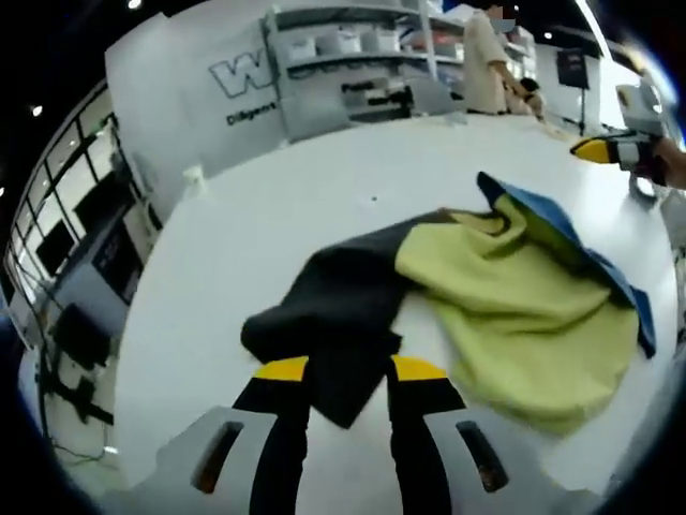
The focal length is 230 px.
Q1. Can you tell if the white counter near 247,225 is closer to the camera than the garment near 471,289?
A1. No

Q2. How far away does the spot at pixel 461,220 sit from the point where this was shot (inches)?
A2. 11.1 in

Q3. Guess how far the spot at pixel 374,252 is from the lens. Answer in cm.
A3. 21.9 cm

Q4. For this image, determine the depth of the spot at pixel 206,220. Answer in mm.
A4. 438 mm

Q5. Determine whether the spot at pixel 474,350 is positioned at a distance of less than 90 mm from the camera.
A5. No

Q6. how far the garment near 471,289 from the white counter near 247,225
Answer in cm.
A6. 35.8 cm

